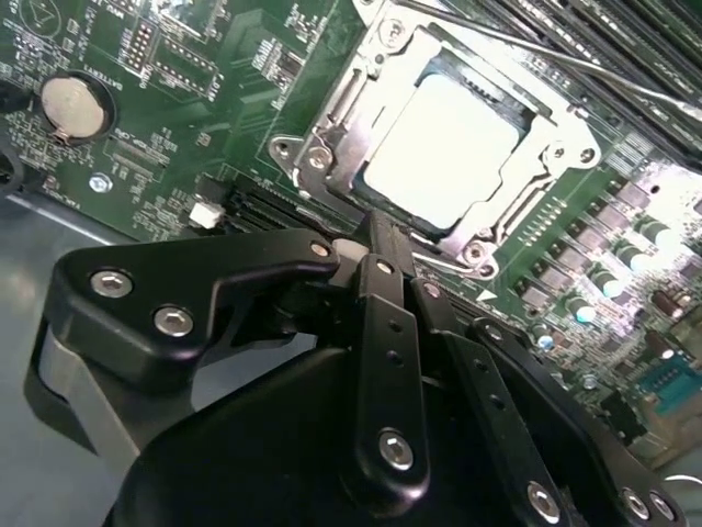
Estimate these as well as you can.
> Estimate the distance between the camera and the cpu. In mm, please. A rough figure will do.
Maybe 149 mm.
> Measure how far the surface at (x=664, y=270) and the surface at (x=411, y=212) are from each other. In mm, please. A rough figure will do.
It's about 113 mm.
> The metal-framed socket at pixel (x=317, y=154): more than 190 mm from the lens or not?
no
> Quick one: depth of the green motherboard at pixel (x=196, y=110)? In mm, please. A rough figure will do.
The depth is 151 mm.
